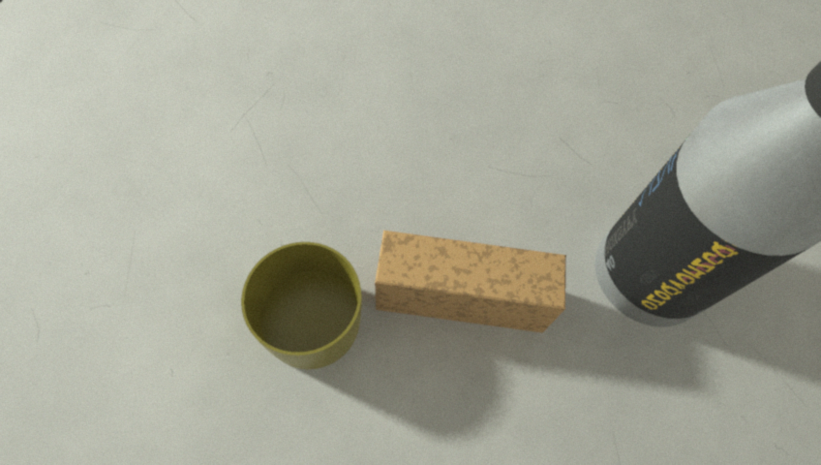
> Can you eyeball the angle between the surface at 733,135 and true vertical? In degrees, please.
29°
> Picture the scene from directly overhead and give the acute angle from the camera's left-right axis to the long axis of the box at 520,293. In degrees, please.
7°
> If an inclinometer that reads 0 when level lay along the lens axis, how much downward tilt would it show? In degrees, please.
65°
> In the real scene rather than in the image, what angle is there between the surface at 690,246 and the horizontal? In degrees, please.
90°
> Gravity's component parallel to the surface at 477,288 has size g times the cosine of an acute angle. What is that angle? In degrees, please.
90°
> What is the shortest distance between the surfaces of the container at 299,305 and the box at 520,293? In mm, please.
7 mm
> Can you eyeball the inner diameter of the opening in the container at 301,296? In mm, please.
51 mm
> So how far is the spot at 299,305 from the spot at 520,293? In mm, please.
109 mm
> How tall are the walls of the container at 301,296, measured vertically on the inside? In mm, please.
31 mm
